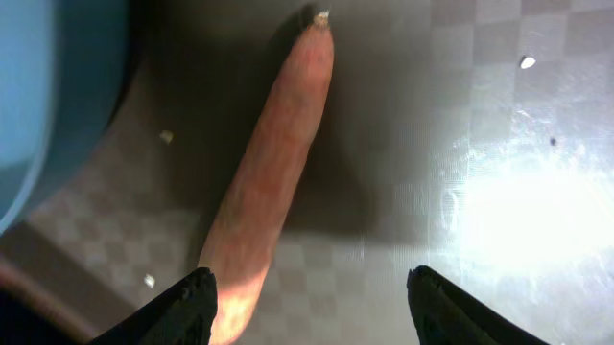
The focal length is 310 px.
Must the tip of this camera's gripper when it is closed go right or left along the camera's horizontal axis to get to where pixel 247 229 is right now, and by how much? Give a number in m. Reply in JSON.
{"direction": "left", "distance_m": 0.022}

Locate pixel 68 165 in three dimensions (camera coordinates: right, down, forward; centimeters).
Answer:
(-8.1, -0.3, 10.4)

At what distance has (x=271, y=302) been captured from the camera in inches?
5.59

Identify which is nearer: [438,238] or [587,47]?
[587,47]

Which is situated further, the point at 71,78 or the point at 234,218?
the point at 234,218

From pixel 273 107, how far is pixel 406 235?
69mm

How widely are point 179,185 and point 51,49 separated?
6.8 centimetres

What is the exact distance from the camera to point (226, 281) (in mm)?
117

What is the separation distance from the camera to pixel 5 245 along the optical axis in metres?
0.162

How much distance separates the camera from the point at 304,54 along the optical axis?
0.100 m

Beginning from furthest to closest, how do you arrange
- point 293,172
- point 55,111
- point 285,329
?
point 285,329
point 293,172
point 55,111

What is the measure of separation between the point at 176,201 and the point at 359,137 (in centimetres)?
8.3

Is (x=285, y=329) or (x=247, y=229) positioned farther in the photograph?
(x=285, y=329)

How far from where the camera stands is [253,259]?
0.383 feet

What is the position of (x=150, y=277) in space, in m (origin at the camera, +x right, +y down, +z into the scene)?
(-0.078, 0.051, 0.150)

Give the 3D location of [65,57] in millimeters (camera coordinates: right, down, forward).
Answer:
(-62, -29, 78)

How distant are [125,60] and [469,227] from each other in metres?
0.142

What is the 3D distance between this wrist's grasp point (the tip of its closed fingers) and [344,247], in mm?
35

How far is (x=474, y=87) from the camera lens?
3.94 inches

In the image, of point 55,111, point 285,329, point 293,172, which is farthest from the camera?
point 285,329

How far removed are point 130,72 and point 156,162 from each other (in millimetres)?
37

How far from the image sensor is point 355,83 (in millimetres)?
106

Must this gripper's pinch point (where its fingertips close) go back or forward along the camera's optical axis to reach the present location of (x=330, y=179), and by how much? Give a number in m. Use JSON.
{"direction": "forward", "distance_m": 0.023}

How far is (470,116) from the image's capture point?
10.3 centimetres

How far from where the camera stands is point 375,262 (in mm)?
126

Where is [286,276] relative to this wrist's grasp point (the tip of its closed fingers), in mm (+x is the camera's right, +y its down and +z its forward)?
(-9, 12, 41)
